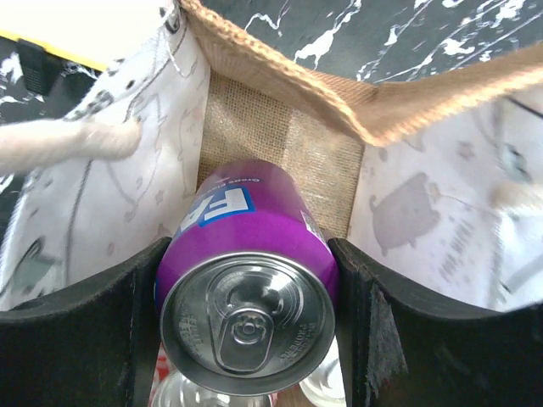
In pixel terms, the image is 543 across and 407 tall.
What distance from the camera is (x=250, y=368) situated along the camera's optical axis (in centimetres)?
10.7

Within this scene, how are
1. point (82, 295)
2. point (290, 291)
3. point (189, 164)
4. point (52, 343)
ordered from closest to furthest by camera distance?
point (52, 343), point (82, 295), point (290, 291), point (189, 164)

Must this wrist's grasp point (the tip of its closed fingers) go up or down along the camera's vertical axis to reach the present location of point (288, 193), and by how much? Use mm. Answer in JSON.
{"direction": "up", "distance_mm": 23}

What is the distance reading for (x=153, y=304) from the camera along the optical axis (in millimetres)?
117

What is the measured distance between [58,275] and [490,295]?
16.4 cm

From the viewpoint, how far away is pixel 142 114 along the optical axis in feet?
0.378

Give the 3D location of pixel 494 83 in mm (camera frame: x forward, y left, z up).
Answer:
(91, -61, 34)

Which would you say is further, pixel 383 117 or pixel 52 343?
pixel 383 117

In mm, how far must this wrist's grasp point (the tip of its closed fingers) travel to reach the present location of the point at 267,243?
47

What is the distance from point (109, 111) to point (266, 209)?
57mm

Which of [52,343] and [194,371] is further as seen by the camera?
[194,371]

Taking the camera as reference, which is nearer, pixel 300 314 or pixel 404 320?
pixel 404 320

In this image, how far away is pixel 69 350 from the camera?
0.068 meters

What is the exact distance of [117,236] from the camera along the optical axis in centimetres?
14.7

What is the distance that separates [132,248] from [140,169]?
0.134 ft

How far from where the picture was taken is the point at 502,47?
0.242 metres

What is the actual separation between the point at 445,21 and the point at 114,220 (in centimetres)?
25.1

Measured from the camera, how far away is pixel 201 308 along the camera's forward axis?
0.103 metres

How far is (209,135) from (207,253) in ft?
0.487

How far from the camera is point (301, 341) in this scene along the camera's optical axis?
0.110 m

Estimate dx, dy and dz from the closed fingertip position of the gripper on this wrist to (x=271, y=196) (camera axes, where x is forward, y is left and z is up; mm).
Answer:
(-17, -8, 21)

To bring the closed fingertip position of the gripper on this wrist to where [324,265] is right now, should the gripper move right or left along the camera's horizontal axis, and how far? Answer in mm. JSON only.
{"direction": "right", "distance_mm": 25}

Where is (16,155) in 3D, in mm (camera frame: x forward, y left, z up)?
(68, 53, 11)

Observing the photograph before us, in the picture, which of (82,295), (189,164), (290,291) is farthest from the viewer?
(189,164)

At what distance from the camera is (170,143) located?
0.591 ft

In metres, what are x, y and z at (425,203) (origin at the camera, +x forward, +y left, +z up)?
(0.177, -0.082, 0.002)
